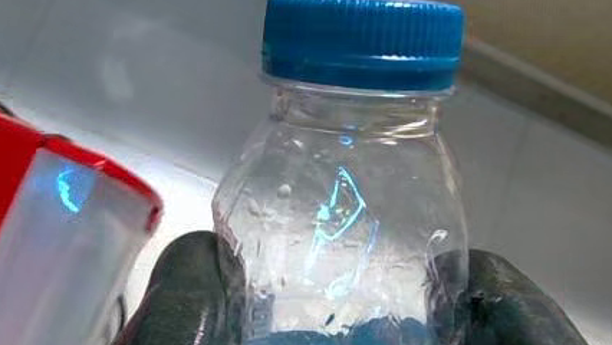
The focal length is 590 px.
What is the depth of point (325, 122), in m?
0.09
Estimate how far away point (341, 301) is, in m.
0.09
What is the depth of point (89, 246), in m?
0.41
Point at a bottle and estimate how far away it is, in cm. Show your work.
Pixel: (342, 309)
Edges: (244, 279), (465, 285)
Span in pixels = √((465 − 244)² + (285 − 279)²) = 221 px
Real span ≈ 3.3 cm
Distance = focal length × real span ÷ span in pixels = 590 × 3.3 ÷ 221 = 8.8 cm
